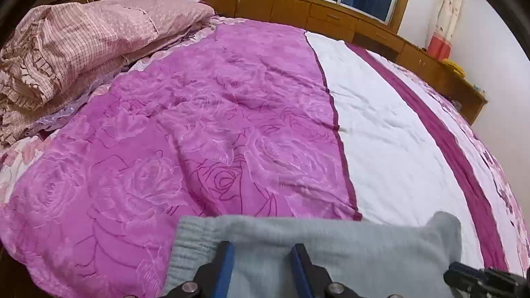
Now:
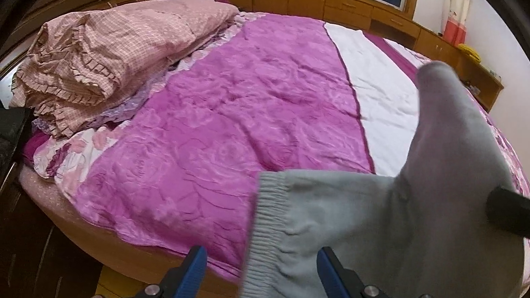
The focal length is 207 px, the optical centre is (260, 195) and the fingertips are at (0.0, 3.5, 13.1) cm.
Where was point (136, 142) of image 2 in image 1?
[52, 158]
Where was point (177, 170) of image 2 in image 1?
[84, 199]
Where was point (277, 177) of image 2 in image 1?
[202, 227]
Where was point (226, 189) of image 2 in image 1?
[133, 235]
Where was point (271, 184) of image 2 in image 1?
[193, 236]
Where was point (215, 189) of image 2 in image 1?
[118, 234]
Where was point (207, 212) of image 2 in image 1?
[102, 268]
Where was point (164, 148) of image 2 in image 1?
[82, 166]
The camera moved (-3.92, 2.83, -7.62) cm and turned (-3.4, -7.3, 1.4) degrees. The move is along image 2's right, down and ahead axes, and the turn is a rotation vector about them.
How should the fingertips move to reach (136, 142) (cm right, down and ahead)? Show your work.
In image 1: (52, 158)
Lens distortion: too large to triangulate
Estimated depth ≈ 23.5 cm
Right of the camera ≈ -16.6 cm
Down from the camera ≈ -7.2 cm
Offset = (right, down, depth) − fingertips = (-16.6, -7.2, 23.5) − (0.0, 3.5, 13.1) = (-16.6, -10.7, 10.4) cm
Between the fingers? no
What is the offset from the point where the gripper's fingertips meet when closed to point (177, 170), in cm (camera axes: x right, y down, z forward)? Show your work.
In image 1: (84, 199)
Lens distortion: too large to triangulate
Estimated depth ≈ 22.3 cm
Right of the camera ≈ -9.5 cm
Down from the camera ≈ -2.8 cm
Offset = (right, down, depth) − fingertips = (-9.5, -2.8, 22.3) − (0.0, 3.5, 13.1) = (-9.5, -6.3, 9.2) cm
Between the fingers? no
